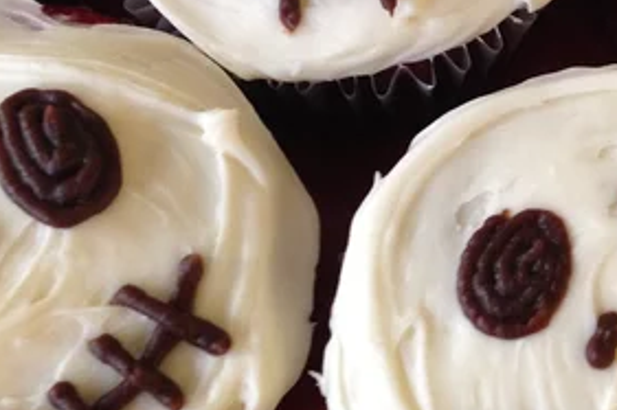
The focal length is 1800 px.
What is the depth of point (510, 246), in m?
0.213
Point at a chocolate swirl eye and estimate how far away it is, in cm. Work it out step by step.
Position in the image: (53, 156)
Edge pixels: (7, 99), (99, 211)
Size in the image = sqrt((99 - 7)^2 + (211 - 99)^2) = 145 px
Actual size ≈ 1.7 cm
Depth = focal length * actual size / size in the image = 1800 * 1.7 / 145 = 21.1 cm
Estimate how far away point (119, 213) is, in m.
0.212
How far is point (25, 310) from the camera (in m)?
0.208
